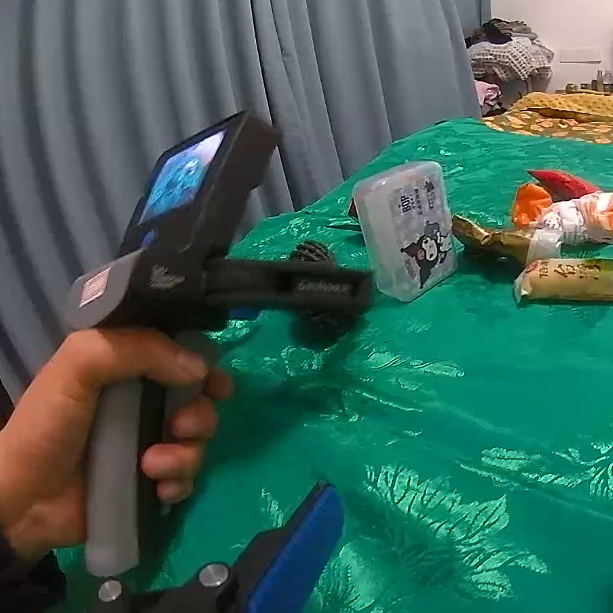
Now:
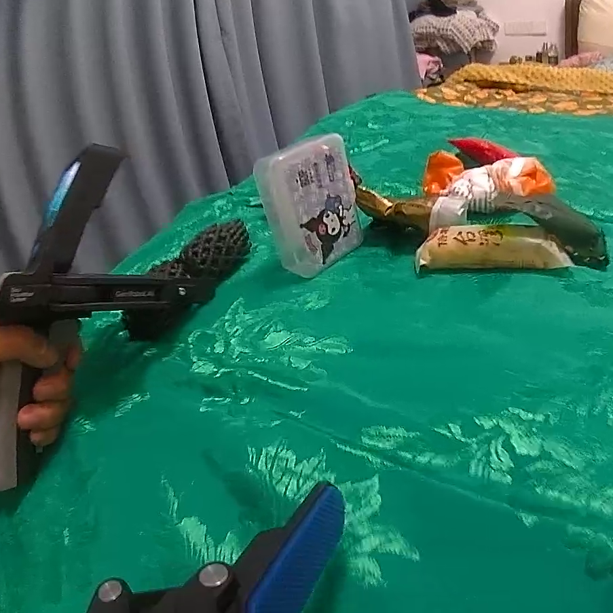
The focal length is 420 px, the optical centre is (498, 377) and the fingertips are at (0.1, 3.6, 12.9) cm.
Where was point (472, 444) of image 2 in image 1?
[590, 467]
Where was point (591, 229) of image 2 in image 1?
out of view
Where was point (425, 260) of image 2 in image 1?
[527, 290]
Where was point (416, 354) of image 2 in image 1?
[528, 381]
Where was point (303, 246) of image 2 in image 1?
[403, 270]
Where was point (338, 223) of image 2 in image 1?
[435, 249]
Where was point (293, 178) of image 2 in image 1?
[396, 204]
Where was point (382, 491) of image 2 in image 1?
[510, 510]
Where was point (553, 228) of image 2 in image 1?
out of view
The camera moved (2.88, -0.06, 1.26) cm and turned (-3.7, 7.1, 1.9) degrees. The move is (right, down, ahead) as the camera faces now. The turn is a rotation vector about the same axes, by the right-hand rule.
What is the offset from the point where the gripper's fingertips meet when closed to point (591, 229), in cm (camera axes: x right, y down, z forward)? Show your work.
In image 1: out of view, so can't triangulate
Estimated depth ≈ 25.3 cm
Right of the camera ≈ 6.0 cm
Down from the camera ≈ -9.5 cm
Offset = (right, down, depth) − fingertips = (6.0, -9.5, 25.3) − (0.1, 3.6, 12.9) = (5.9, -13.1, 12.4) cm
Between the fingers? no
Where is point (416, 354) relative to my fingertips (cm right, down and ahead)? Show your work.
In image 1: (528, 381)
Lens distortion: small
Without the rotation = (528, 381) rotated by (3.7, -7.1, -1.9) degrees = (476, 354)
Parallax in x = 476 − 416 = 60 px
Pixels from centre = 476 − 498 = -22 px
Depth = (focal length × move right − pixels from centre × move ahead) / parallax = (420 × 2.88 − (-22) × 1.26) / 60 = (1209.6 − (-27.72)) / 60 = 1237.32 / 60 = 20.6 cm
Right of the camera = (x − centre x) × depth / focal length = (416 − 498) × 20.6 / 420 = -4.0 cm
Down from the camera = (y − centre y) × depth / focal length = (354 − 377) × 20.6 / 420 = -1.1 cm
Offset = (right, down, depth) − fingertips = (-4.0, -1.1, 20.6) − (0.1, 3.6, 12.9) = (-4.1, -4.7, 7.7) cm
Between the fingers? no
